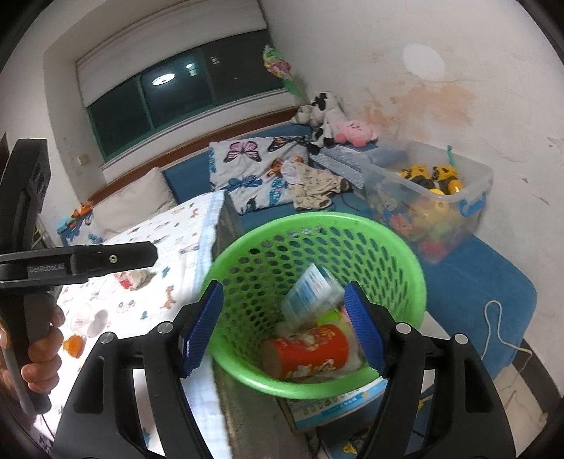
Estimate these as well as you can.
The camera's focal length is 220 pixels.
distance from camera to the crumpled wrapper near column 132, row 281 = 30.3 centimetres
Euclidean distance the red printed cup near column 307, row 350 to the crumpled wrapper near column 132, row 281 = 30.3 centimetres
camera range to the green perforated basket near column 317, row 217 = 34.0 centimetres
camera depth of the blurred blue-and-white packet near column 310, row 293 = 33.1 centimetres
the blurred blue-and-white packet near column 310, row 293 to the green perforated basket near column 317, row 217 straight line = 12.0 centimetres
sensor-to-spot at column 105, row 212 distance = 103.7 centimetres
